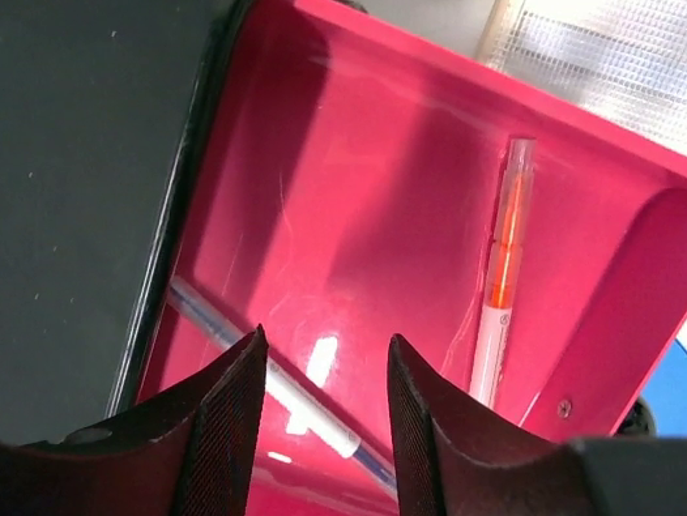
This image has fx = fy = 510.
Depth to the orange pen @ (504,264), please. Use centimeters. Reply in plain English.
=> Seen from the camera, the orange pen @ (504,264) lies at a depth of 17.1 centimetres.
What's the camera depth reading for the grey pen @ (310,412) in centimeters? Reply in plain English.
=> The scene depth at the grey pen @ (310,412) is 18.8 centimetres.
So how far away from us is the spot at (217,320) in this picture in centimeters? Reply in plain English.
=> The z-distance from the camera to the spot at (217,320) is 17.8 centimetres.
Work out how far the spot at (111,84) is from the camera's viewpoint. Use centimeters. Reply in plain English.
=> From the lens, the spot at (111,84) is about 12.6 centimetres away.
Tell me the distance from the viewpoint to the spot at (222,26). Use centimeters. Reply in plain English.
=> The distance between the camera and the spot at (222,26) comes out to 11.9 centimetres.
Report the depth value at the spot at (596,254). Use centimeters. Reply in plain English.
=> The range from the camera to the spot at (596,254) is 17.2 centimetres.
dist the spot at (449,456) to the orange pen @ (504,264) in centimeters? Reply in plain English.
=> The distance of the spot at (449,456) from the orange pen @ (504,264) is about 11.8 centimetres.
